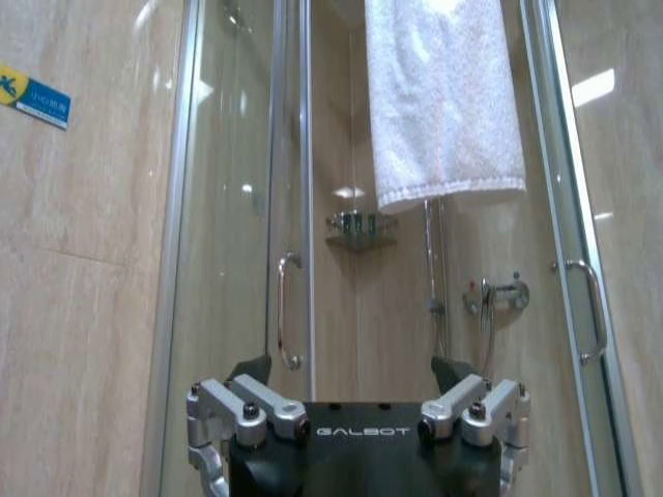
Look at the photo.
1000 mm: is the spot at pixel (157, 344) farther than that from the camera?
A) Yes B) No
B
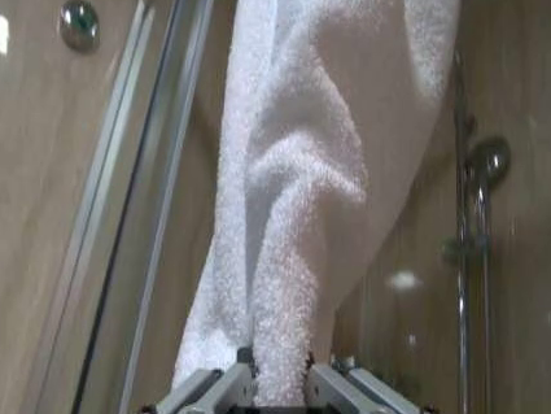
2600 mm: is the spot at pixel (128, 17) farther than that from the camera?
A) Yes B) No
B
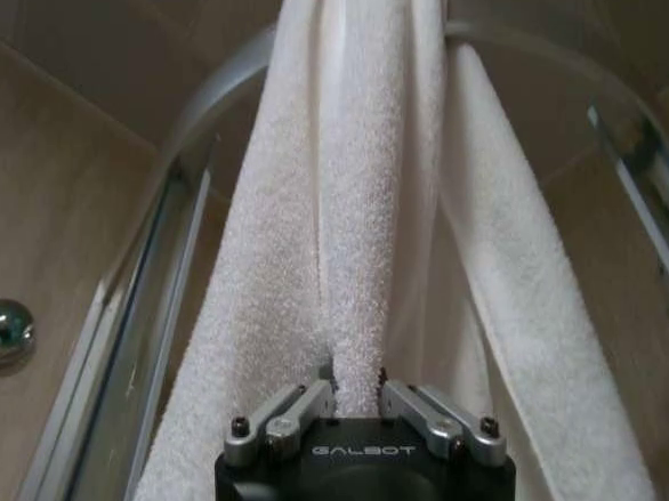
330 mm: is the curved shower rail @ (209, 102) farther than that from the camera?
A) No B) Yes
B
